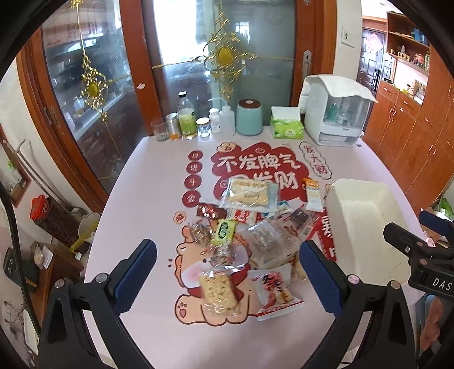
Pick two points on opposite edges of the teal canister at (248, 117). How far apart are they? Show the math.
True span: about 10.5 cm
Edges: (235, 117), (262, 117)
Span in the image = 262 - 235 = 27 px
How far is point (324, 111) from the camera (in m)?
0.52
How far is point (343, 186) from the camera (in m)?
0.41
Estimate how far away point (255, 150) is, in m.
0.62
